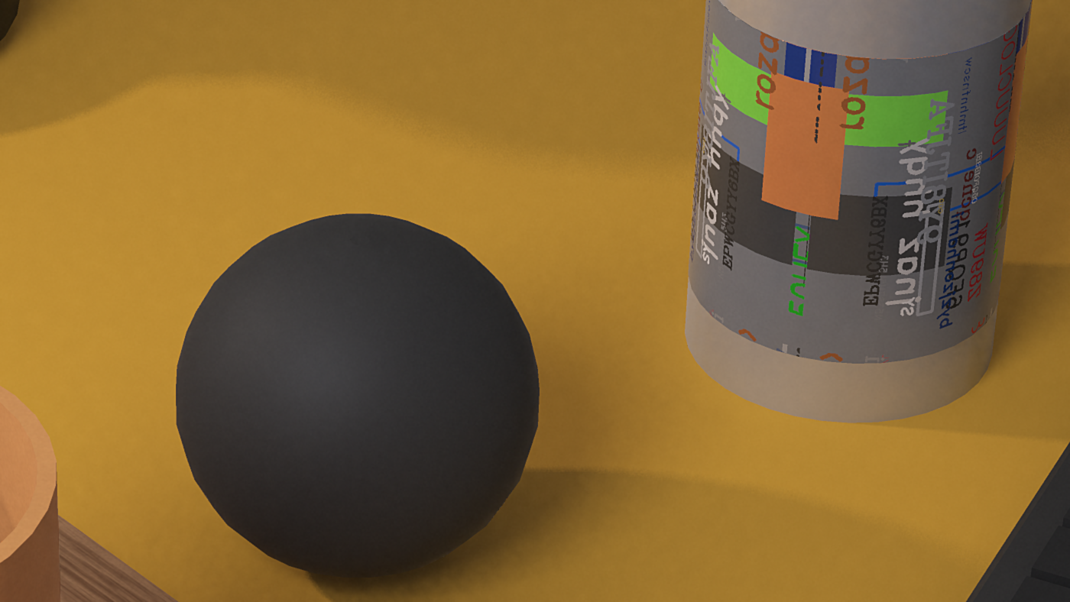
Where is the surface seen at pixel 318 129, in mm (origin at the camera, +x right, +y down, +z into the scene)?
(-51, -40, 973)

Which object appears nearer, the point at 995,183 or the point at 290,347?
the point at 290,347

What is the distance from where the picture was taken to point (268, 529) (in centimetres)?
79.4

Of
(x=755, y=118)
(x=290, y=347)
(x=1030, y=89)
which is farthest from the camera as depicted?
(x=1030, y=89)

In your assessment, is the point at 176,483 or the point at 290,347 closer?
the point at 290,347

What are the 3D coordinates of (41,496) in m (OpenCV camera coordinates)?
(-0.077, 0.030, 0.643)

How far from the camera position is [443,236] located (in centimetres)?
81.2

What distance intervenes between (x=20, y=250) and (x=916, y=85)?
21.3cm

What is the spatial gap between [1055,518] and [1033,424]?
0.057 meters

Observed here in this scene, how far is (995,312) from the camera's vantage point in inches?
35.10

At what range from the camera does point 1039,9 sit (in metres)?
1.037

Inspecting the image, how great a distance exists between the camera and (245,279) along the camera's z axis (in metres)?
0.796

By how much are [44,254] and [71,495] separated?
0.094 meters

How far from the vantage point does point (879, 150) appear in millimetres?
841

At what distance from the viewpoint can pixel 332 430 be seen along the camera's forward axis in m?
0.778

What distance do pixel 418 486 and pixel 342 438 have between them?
1.8 cm

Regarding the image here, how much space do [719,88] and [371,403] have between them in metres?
0.121

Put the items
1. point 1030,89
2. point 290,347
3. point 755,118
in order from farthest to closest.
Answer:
point 1030,89
point 755,118
point 290,347

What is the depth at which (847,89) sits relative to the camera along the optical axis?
2.735ft

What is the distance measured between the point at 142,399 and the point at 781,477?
136 millimetres

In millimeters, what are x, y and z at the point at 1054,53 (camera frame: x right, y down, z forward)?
(127, -61, 1018)

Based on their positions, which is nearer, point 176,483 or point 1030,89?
point 176,483

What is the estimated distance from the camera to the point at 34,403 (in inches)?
34.30
